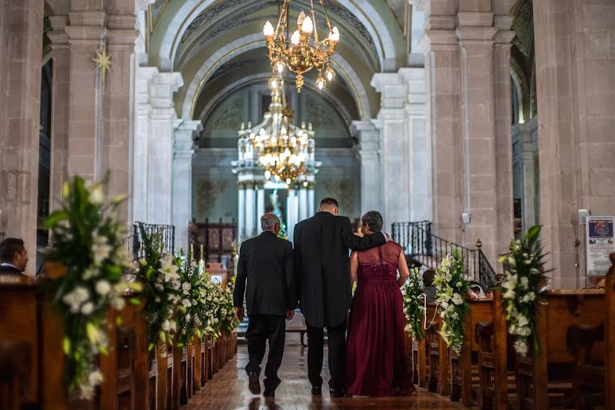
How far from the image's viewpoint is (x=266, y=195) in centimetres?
3647

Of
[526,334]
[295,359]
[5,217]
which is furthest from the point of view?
[295,359]

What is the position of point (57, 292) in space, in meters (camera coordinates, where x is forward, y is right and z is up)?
(3.80, -1.10, -0.38)

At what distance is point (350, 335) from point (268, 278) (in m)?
1.00

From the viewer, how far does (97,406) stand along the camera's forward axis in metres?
5.35

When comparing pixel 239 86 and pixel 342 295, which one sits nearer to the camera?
pixel 342 295

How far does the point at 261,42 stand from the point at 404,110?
881 centimetres

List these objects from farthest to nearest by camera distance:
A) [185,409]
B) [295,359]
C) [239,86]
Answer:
[239,86]
[295,359]
[185,409]

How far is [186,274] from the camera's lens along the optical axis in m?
8.19

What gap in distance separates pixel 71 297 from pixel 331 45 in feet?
39.0

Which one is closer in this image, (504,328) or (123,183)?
(504,328)

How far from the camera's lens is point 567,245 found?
10.4 meters

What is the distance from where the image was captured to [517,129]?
90.5 feet

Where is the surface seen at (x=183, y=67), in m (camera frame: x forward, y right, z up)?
(29.49, -4.24, 4.73)

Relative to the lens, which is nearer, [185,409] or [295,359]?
[185,409]

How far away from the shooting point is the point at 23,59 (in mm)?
10723

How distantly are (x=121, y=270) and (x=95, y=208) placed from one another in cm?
30

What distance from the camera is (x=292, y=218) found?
35503mm

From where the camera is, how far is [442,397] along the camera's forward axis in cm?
840

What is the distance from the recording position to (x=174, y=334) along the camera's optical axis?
7341mm

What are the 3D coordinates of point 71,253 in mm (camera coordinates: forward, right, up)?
(3840, -1051, -214)

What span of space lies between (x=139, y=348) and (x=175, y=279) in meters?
0.58

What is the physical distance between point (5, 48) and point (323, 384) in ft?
18.3
